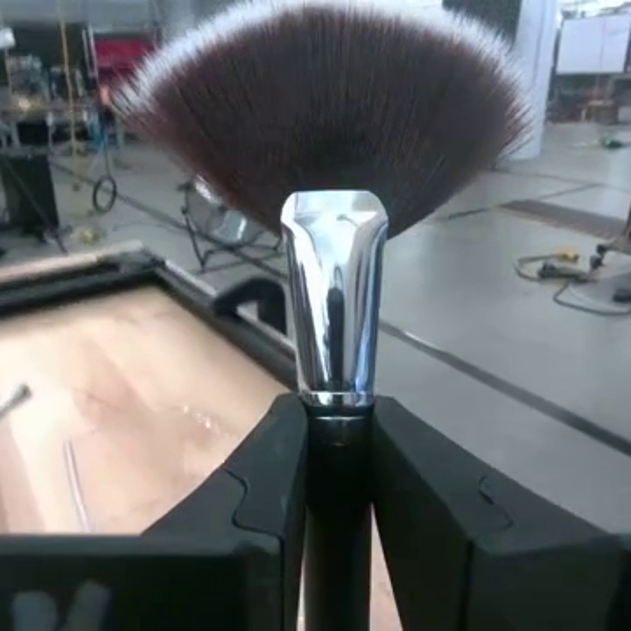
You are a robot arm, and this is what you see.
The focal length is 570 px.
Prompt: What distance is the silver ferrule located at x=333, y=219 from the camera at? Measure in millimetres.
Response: 95 mm

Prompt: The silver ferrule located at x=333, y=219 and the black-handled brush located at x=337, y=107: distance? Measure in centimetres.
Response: 1.9 cm

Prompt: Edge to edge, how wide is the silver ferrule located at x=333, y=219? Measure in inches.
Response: 0.5 in

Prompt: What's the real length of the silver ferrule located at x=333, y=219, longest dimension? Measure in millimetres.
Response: 37 mm

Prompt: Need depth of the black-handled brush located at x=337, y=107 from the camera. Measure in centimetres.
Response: 9.4 cm

